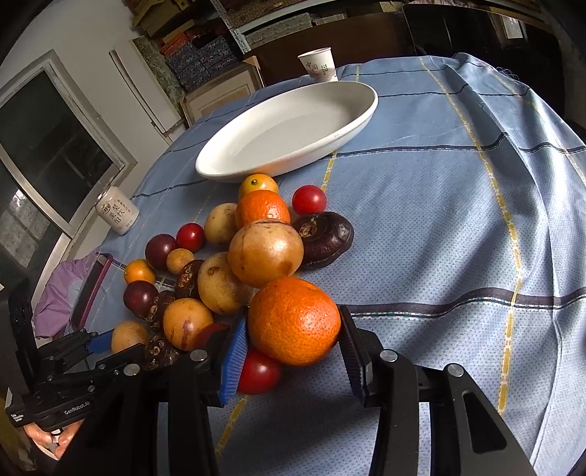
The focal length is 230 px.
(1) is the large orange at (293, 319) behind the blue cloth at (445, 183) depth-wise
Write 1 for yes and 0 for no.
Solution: 0
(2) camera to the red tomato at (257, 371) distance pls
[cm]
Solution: The red tomato at (257, 371) appears at a camera distance of 10.5 centimetres.
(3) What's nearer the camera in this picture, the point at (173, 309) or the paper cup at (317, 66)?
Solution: Of the two, the point at (173, 309) and the paper cup at (317, 66), the one nearest the camera is the point at (173, 309).
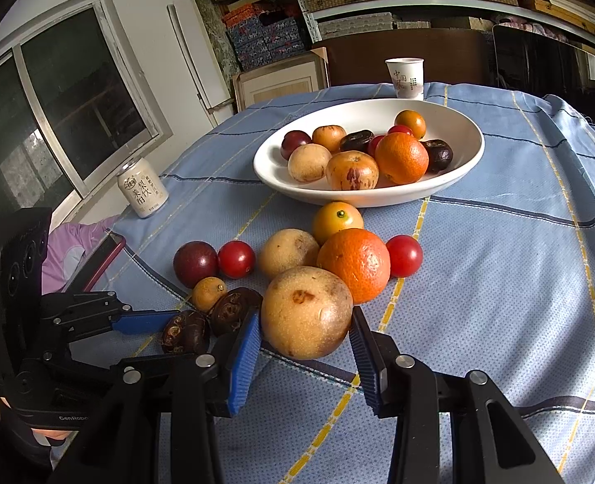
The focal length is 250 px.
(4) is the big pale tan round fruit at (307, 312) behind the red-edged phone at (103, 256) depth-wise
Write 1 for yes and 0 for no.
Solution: 0
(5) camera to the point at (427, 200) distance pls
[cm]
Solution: The point at (427, 200) appears at a camera distance of 20.2 centimetres.
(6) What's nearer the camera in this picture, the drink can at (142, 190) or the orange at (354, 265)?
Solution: Of the two, the drink can at (142, 190) and the orange at (354, 265), the one nearest the camera is the orange.
